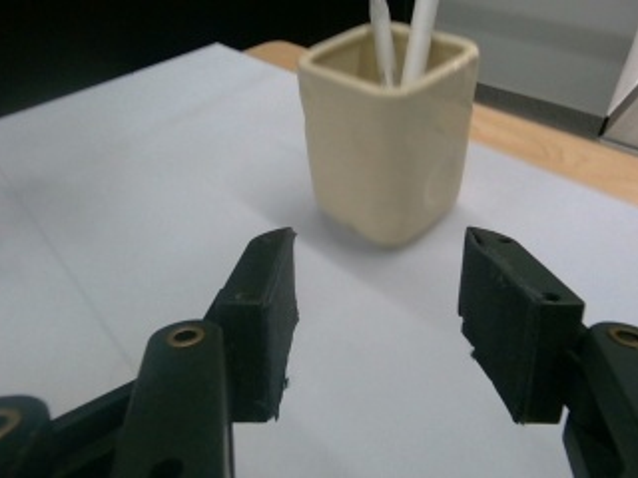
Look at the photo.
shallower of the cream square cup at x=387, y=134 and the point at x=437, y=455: point at x=437, y=455
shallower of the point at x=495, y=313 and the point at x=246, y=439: point at x=495, y=313
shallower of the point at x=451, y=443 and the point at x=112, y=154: point at x=451, y=443
